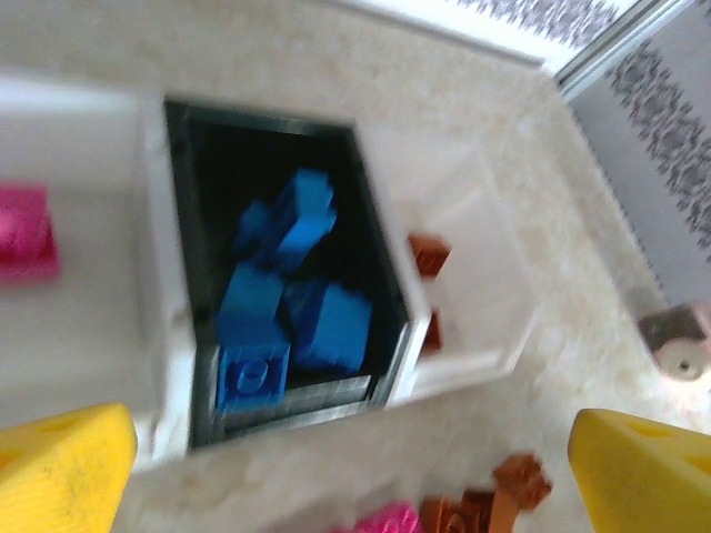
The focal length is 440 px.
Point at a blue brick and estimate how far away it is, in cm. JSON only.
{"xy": [252, 341], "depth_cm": 21.1}
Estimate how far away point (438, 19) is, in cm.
55.2
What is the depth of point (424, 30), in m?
0.556
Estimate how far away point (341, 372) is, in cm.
25.5
